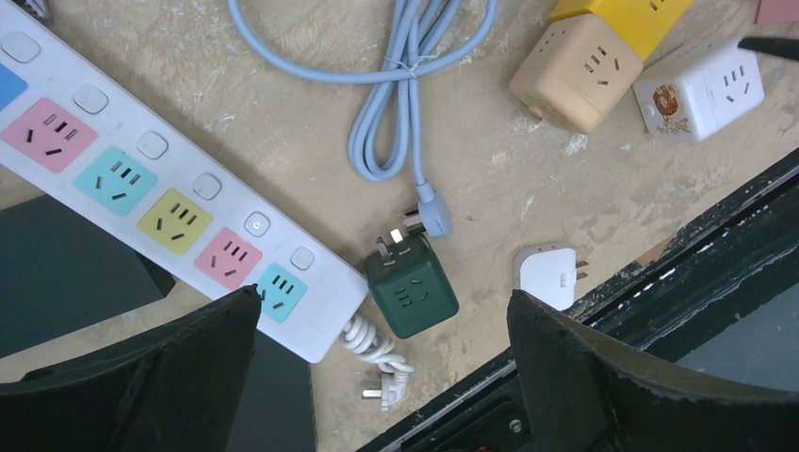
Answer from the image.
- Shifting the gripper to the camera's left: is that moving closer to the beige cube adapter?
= no
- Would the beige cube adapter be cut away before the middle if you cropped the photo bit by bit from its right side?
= yes
